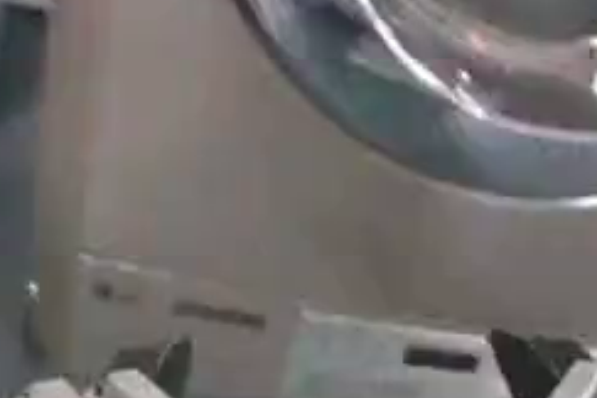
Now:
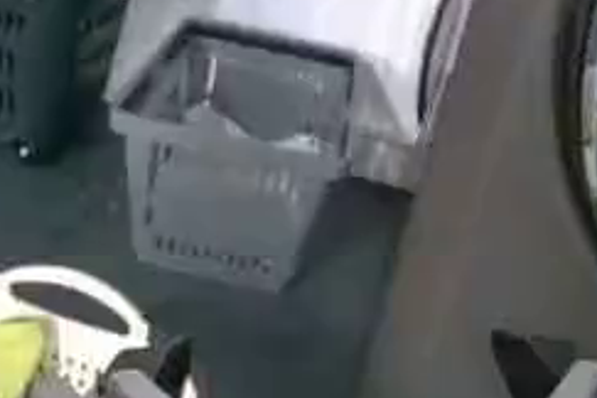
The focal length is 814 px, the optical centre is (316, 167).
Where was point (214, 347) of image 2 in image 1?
out of view
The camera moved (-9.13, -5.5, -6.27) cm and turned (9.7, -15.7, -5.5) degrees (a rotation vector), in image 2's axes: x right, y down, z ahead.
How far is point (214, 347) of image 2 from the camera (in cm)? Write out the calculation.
Match in image 1: out of view, so can't triangulate
Depth: about 94.4 cm
